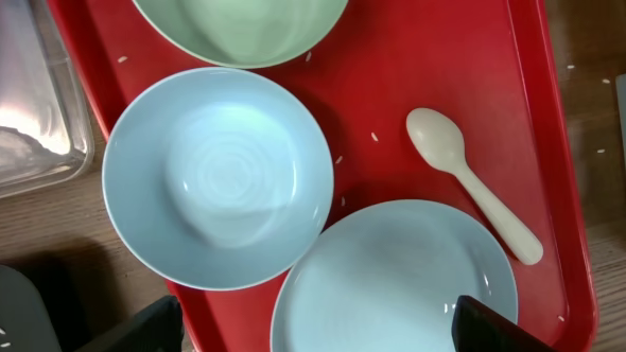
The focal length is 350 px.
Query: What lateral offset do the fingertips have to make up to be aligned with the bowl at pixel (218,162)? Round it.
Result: left: 7 cm
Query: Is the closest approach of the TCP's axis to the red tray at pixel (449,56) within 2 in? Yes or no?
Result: no
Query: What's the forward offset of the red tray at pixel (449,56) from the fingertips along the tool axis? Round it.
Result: approx. 19 cm
